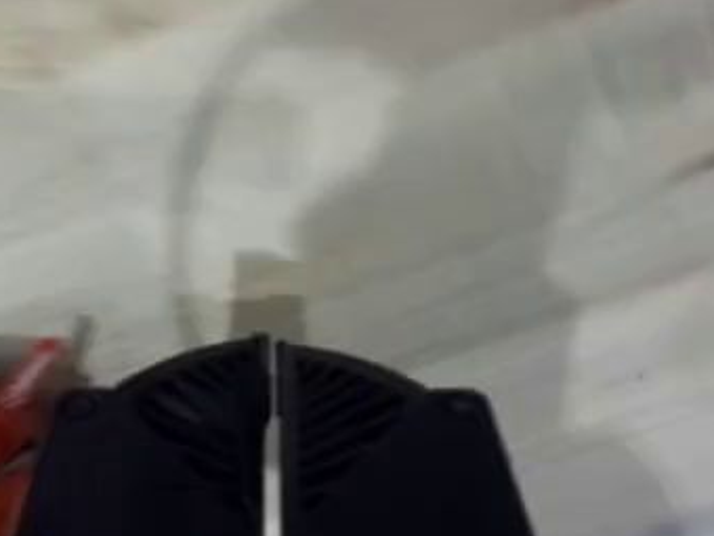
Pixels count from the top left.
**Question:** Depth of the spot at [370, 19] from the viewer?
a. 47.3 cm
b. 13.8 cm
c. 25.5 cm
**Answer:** c

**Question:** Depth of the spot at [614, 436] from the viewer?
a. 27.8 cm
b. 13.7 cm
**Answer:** a

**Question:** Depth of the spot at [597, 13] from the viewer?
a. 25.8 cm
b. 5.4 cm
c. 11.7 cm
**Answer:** a

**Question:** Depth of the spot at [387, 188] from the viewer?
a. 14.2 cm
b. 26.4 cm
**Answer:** b

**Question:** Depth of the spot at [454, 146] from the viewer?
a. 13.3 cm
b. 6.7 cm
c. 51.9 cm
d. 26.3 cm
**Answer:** d

